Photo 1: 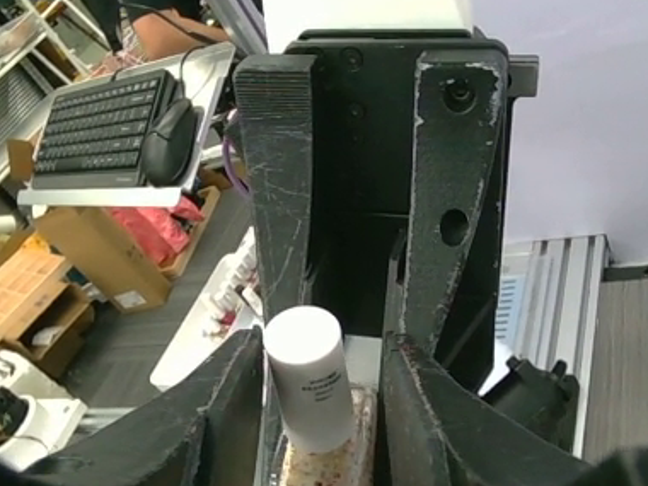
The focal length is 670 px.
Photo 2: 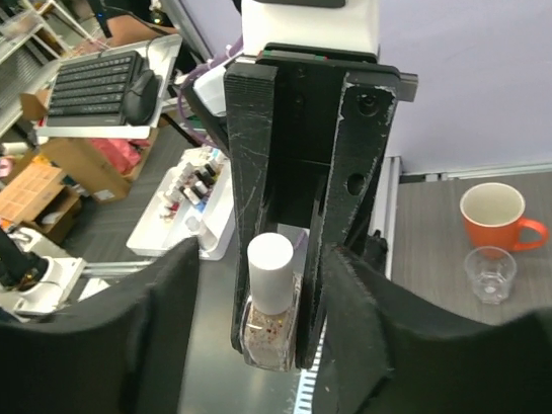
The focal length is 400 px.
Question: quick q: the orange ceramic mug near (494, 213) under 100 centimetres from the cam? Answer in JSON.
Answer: {"estimate": true}

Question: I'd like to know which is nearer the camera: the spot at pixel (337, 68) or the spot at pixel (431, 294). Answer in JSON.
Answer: {"estimate": "spot at pixel (337, 68)"}

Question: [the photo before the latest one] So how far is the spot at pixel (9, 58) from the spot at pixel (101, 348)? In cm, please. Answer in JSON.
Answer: {"estimate_cm": 208.7}

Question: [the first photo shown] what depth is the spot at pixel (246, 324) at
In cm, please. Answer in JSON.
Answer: {"estimate_cm": 97.2}

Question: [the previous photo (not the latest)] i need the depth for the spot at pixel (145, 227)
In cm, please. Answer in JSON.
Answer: {"estimate_cm": 284.5}

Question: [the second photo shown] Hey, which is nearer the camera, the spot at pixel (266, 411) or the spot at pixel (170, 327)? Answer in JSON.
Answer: {"estimate": "spot at pixel (170, 327)"}

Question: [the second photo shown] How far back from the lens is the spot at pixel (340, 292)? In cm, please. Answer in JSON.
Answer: {"estimate_cm": 10.3}

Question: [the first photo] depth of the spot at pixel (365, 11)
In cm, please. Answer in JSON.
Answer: {"estimate_cm": 18.4}

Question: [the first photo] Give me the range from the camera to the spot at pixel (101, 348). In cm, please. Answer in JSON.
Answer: {"estimate_cm": 272.3}

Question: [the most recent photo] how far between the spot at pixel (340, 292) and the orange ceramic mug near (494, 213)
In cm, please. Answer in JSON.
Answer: {"estimate_cm": 59.0}

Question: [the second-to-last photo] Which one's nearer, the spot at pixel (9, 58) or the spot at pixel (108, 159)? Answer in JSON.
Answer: {"estimate": "spot at pixel (108, 159)"}

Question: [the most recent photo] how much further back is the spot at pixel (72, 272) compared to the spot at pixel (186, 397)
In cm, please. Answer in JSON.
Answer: {"estimate_cm": 27.5}

